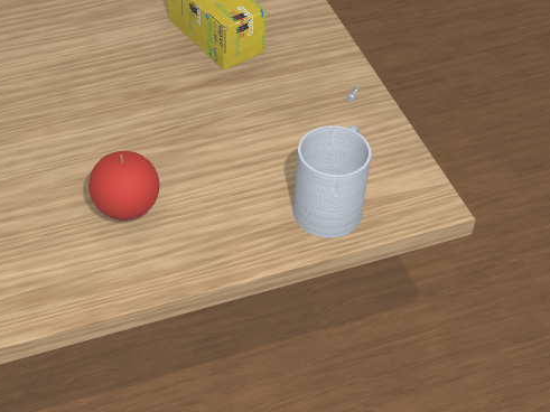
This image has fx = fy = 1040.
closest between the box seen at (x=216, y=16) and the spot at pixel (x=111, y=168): the spot at pixel (x=111, y=168)
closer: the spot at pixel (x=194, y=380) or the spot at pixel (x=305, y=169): the spot at pixel (x=305, y=169)
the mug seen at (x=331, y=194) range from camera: 1111 mm
